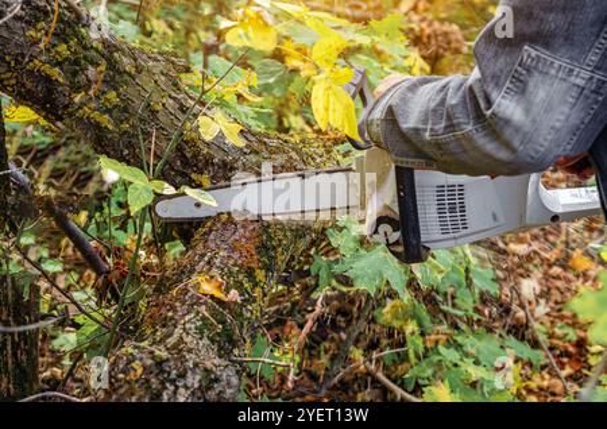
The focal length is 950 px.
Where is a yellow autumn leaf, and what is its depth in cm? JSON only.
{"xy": [333, 104], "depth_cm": 148.3}
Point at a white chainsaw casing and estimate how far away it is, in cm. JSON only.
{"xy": [491, 205], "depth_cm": 175.3}
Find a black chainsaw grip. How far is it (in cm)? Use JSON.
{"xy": [409, 216], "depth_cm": 169.8}
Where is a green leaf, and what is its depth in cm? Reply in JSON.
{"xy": [374, 271], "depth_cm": 181.6}
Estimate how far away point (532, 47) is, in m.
1.341
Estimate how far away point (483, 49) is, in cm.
139.6
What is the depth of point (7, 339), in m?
1.739
